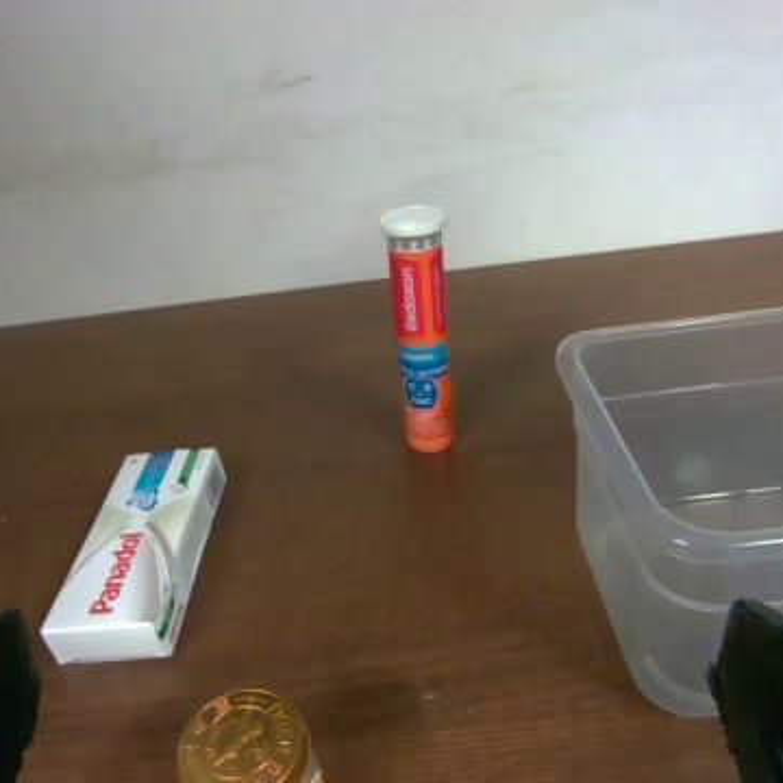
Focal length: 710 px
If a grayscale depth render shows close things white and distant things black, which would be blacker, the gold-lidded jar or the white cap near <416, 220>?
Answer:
the white cap
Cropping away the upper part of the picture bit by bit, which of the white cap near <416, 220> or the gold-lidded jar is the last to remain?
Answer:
the gold-lidded jar
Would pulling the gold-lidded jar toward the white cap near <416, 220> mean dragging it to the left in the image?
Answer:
no
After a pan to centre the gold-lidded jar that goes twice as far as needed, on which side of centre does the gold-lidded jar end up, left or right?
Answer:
right
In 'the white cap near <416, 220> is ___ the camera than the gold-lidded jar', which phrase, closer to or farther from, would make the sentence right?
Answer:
farther from
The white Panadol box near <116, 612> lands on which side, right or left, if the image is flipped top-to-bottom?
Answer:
left
